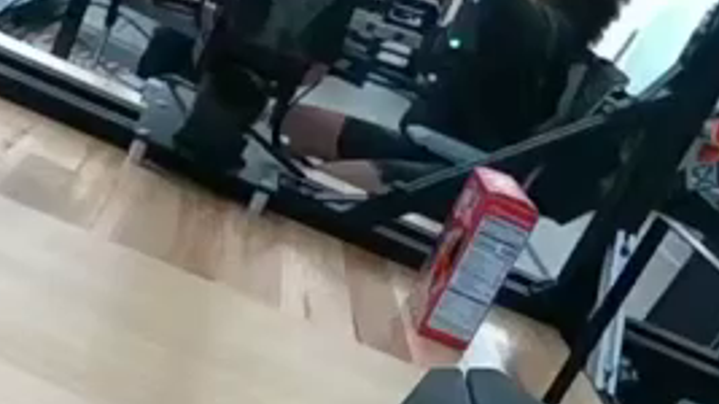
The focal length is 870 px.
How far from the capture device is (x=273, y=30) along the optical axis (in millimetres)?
560

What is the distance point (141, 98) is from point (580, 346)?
466mm

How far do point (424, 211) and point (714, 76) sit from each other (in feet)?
0.905

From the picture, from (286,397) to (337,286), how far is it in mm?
278

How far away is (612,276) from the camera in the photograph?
0.813 m

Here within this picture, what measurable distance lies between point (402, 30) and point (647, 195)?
32.0cm

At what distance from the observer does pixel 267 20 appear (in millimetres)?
564

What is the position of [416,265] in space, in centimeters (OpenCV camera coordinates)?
(5.3, 5.9, 79.9)

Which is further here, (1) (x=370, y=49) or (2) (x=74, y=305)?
(1) (x=370, y=49)

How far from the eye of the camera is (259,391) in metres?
0.395

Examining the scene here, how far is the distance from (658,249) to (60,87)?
0.570 meters

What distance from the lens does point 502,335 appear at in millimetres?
741

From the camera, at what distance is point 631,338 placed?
871 mm

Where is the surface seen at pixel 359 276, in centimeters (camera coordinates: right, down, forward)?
(0.1, 6.2, 72.2)

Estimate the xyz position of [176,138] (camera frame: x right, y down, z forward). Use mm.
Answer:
(-153, -52, 749)

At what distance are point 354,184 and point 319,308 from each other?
226mm

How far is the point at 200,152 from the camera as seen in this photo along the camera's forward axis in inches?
29.68

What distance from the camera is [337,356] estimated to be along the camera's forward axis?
1.517 feet

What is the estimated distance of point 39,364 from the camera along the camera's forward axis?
340 millimetres
